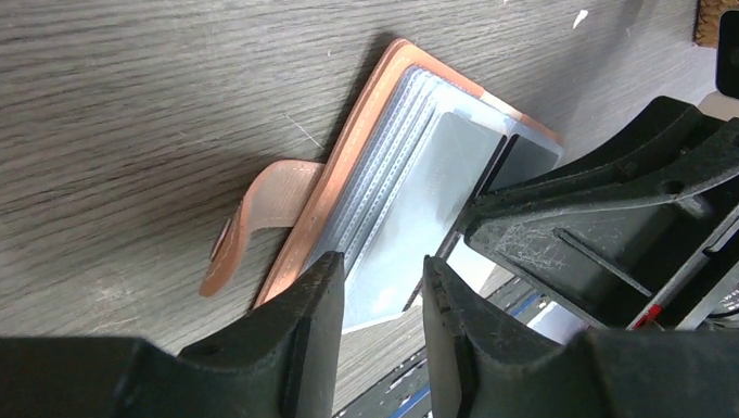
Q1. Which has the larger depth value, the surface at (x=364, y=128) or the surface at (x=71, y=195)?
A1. surface at (x=364, y=128)

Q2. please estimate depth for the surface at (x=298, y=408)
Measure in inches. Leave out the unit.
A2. 3.0

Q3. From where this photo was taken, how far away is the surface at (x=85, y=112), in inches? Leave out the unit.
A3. 3.5

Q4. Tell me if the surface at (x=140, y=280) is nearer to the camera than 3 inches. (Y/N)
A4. N

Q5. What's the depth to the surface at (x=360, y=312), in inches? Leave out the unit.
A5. 7.4

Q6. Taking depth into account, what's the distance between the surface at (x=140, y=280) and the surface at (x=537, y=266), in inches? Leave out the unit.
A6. 5.6

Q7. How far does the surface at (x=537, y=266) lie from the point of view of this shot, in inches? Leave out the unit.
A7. 7.4

